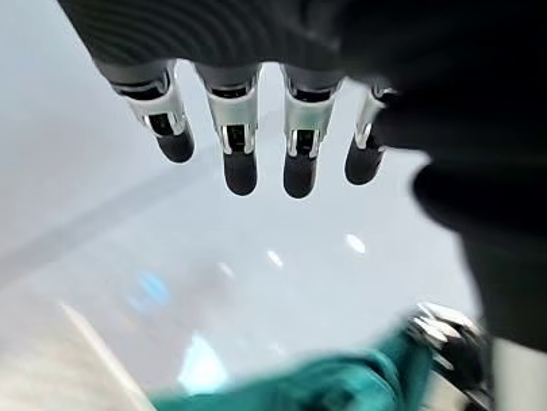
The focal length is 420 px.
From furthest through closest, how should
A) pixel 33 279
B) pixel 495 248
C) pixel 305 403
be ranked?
1. pixel 33 279
2. pixel 305 403
3. pixel 495 248

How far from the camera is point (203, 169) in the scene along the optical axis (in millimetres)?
734

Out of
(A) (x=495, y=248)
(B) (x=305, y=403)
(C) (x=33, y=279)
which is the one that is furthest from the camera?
(C) (x=33, y=279)

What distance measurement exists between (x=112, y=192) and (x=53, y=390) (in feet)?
1.32

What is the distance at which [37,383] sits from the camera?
0.950 ft

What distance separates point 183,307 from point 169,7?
0.64m

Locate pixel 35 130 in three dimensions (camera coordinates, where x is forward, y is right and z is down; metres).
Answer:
(0.612, -0.325, -0.099)

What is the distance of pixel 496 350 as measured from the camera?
0.08 meters

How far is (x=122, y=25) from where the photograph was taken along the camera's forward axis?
76 millimetres

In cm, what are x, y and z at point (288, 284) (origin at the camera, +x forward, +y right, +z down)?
(76.9, 2.7, 14.8)

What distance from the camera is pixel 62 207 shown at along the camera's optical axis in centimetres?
60.7

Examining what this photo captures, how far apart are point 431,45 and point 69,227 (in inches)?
24.89

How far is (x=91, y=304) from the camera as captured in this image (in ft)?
1.96

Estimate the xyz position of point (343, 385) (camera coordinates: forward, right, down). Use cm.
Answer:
(36.7, 6.4, 16.6)

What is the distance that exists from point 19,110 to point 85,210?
0.502 ft

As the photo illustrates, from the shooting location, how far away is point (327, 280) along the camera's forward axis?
2.676 feet

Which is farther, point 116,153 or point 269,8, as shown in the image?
point 116,153

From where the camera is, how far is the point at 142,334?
0.62 m

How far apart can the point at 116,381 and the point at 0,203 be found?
0.40 metres

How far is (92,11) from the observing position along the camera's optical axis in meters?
0.07

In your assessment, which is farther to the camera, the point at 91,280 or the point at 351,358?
the point at 91,280

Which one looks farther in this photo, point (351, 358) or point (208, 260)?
point (208, 260)

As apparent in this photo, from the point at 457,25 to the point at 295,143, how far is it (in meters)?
0.12
